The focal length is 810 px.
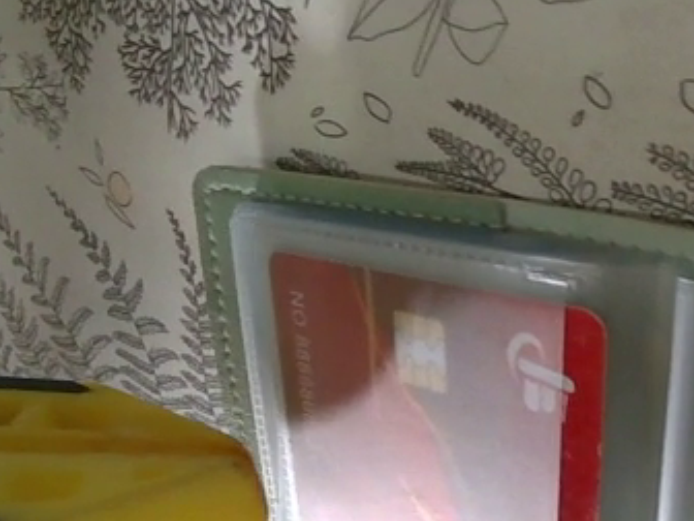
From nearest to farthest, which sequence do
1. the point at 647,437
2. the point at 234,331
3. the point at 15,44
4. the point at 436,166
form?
the point at 647,437, the point at 436,166, the point at 234,331, the point at 15,44

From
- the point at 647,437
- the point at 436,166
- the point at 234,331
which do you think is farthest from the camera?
the point at 234,331

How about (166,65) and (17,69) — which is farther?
(17,69)

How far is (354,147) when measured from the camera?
0.406 ft

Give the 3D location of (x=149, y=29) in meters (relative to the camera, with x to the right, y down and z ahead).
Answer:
(-0.034, -0.040, 0.149)

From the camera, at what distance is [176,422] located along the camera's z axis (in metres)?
0.133

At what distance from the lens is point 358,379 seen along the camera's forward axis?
119 millimetres

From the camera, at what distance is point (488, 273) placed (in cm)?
9.7

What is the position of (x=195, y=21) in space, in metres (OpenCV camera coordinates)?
(-0.025, -0.039, 0.140)

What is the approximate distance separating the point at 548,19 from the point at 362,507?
0.078 m

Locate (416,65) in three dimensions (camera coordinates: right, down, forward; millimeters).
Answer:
(10, -27, 112)

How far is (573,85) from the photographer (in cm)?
9.7

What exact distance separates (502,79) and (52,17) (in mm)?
104

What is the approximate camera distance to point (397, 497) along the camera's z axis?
0.121 meters

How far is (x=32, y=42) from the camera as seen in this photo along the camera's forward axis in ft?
0.579

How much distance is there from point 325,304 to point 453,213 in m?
0.024

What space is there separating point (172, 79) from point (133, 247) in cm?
4.0

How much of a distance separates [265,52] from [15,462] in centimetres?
7.0

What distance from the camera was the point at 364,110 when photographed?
0.121 metres

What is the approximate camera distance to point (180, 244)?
16.1 cm

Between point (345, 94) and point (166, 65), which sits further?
point (166, 65)

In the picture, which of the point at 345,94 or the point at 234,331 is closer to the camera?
the point at 345,94

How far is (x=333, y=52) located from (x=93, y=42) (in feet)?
0.202
